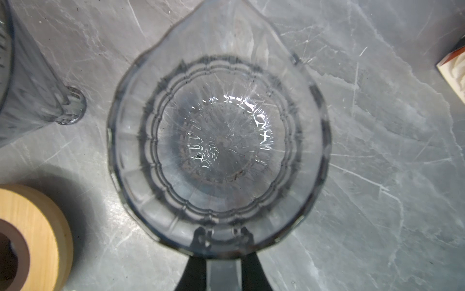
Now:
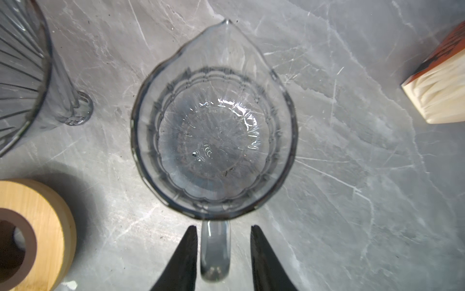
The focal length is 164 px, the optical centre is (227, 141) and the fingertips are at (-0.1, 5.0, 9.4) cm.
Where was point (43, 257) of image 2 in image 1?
[37, 270]
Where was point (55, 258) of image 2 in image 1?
[49, 271]
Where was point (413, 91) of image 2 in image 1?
[450, 72]
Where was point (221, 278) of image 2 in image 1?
out of view
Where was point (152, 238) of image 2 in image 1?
[155, 245]
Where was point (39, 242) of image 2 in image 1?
[32, 254]
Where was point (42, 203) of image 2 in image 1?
[33, 211]
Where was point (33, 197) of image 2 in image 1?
[23, 205]
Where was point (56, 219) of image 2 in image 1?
[49, 228]
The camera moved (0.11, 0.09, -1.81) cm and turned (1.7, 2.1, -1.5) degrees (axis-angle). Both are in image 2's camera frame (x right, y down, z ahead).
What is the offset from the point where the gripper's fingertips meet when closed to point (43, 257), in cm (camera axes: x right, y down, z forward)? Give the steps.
Same point in image 1: (37, 270)
Lens distortion: small
Without the rotation = (37, 270) rotated by (-1.7, -2.1, 1.5) degrees = (14, 279)
Disparity in x = 14 - 43 = -29 px
Pixels from centre = 14 - 227 = -213 px
Depth = (focal length * move right - pixels from centre * move ahead) / disparity = (164 * 0.11 - (-213) * (-1.81)) / (-29) = (18.04 - 385.53) / (-29) = -367.49 / (-29) = 12.7 cm
Right of the camera ≈ -14.3 cm
Down from the camera ≈ 8.5 cm
Offset = (right, down, depth) - fingertips = (-14.3, 8.5, 12.7) - (-0.1, 5.0, 9.4) = (-14.2, 3.5, 3.3) cm
Between the fingers? no
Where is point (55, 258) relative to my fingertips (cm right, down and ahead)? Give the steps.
Same point in image 1: (49, 271)
Lens distortion: small
Without the rotation = (49, 271) rotated by (-1.7, -2.1, 1.5) degrees = (27, 280)
Disparity in x = 27 - 55 = -28 px
Pixels from centre = 27 - 227 = -200 px
Depth = (focal length * move right - pixels from centre * move ahead) / disparity = (164 * 0.11 - (-200) * (-1.81)) / (-28) = (18.04 - 362) / (-28) = -343.96 / (-28) = 12.3 cm
Right of the camera ≈ -13.0 cm
Down from the camera ≈ 8.3 cm
Offset = (right, down, depth) - fingertips = (-13.0, 8.3, 12.3) - (-0.1, 5.0, 9.4) = (-12.9, 3.3, 2.9) cm
Between the fingers? no
